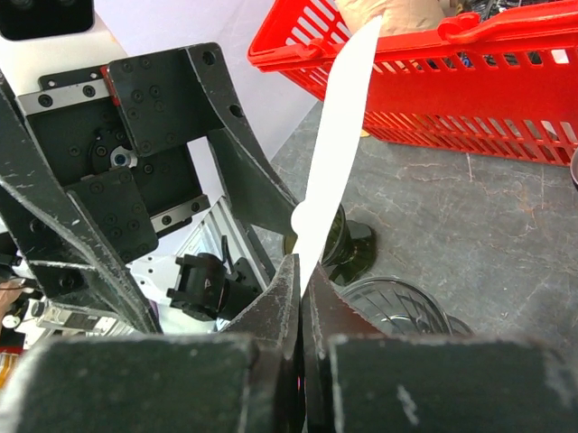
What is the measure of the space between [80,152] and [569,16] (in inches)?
10.07

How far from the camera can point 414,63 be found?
32.1 centimetres

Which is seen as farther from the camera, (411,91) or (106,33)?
(411,91)

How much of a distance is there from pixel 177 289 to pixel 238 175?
37.1 cm

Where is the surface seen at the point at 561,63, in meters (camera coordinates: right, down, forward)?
(0.173, -0.097, 0.237)

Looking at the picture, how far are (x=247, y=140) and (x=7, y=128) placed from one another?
102 millimetres

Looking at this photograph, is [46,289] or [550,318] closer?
[46,289]

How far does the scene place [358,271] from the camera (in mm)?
516

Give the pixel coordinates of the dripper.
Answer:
(396, 308)

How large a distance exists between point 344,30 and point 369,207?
24.6cm

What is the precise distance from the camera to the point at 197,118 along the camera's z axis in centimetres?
22.5

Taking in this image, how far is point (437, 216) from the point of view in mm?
473

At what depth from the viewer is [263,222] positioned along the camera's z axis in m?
0.215

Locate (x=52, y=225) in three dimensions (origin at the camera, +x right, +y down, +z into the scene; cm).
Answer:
(-9.2, 0.3, 15.5)

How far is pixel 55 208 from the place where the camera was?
0.512 feet

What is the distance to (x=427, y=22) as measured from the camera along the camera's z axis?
43.5cm

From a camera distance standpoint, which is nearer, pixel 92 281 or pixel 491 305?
pixel 92 281

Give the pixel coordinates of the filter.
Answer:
(335, 135)

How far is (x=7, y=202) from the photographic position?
0.171 m
